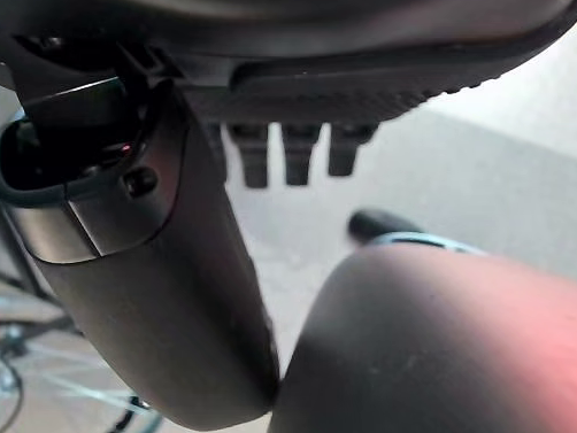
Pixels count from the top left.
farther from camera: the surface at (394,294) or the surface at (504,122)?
Probably the surface at (504,122).
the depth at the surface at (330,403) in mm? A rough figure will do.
I'd say 67 mm.
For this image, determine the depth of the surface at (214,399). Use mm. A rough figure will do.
73 mm from the camera.
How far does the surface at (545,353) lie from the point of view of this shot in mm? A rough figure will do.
It's 45 mm away.
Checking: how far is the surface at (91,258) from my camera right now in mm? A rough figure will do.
About 53 mm.
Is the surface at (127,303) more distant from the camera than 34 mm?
yes
